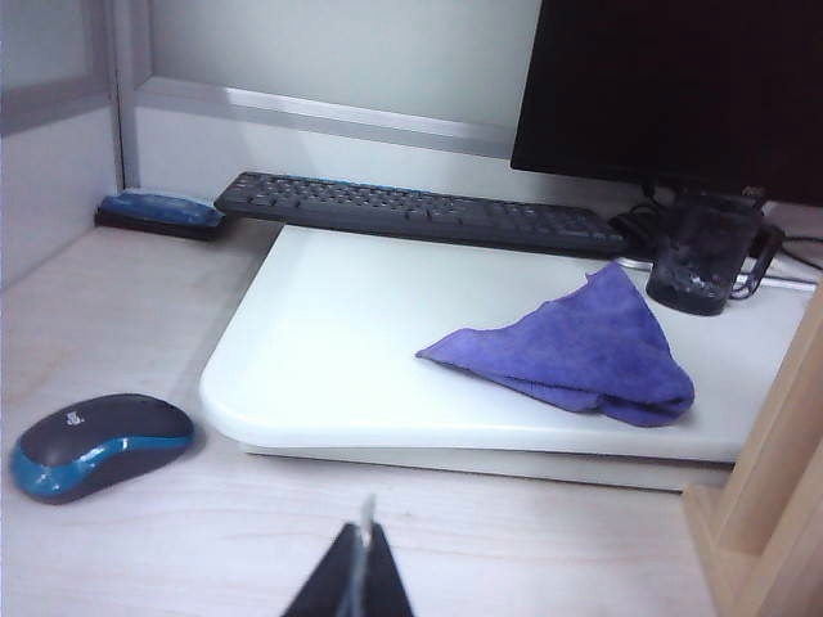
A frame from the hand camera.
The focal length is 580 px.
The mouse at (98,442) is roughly 5.1 centimeters across.
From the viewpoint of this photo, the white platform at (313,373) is 36.4 centimeters away.
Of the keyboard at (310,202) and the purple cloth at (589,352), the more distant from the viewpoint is the keyboard.
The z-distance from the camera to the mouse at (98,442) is 32.0 centimeters.
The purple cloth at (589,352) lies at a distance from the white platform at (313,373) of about 17.7 centimeters.
